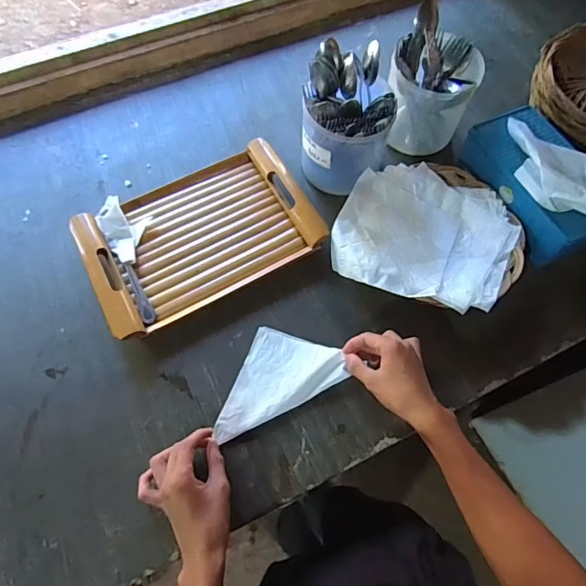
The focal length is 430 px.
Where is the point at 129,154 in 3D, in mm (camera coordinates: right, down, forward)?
(-291, -247, 776)

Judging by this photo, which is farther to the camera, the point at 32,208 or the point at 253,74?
the point at 253,74

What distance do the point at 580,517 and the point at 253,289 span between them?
1048 millimetres

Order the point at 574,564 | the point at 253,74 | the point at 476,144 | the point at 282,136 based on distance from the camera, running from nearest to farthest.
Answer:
the point at 574,564
the point at 476,144
the point at 282,136
the point at 253,74

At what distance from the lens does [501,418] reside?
4.228ft

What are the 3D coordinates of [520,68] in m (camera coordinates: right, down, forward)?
(0.464, -0.458, 0.887)

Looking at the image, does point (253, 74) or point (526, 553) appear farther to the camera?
point (253, 74)

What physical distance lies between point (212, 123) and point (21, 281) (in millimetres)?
423

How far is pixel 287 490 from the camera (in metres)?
0.545

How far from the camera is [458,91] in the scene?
66.3 centimetres

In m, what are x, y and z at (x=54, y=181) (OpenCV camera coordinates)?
(-0.409, -0.191, 0.746)

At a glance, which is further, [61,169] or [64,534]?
[61,169]

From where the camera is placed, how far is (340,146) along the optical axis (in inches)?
24.90

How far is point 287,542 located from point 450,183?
3.865 ft

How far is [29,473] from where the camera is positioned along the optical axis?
0.554 m

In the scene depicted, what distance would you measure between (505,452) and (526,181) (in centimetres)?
99.6

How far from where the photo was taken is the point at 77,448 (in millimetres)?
567

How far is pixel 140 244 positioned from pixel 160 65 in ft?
1.346

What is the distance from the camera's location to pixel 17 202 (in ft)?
2.380

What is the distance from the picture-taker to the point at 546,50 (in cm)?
73.3

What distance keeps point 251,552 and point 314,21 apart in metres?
1.459

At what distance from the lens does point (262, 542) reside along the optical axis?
1.365 meters

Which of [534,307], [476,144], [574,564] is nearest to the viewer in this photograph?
[574,564]
